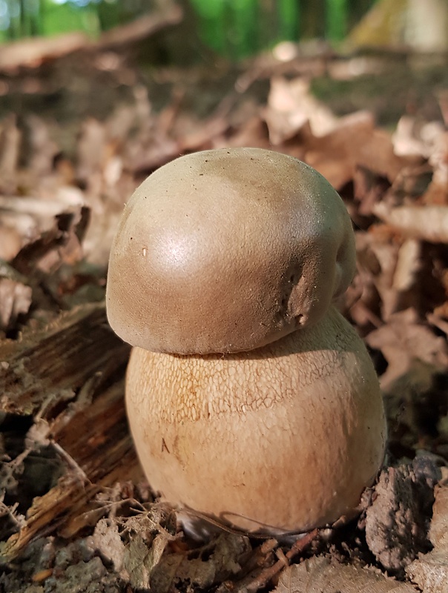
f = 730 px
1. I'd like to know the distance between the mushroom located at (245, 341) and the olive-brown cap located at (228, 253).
2.2cm
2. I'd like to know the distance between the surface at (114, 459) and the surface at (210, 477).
4.8cm
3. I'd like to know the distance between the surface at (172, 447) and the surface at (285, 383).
3.4cm
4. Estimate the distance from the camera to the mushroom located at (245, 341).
17.2cm
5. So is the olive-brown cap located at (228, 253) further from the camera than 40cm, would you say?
no
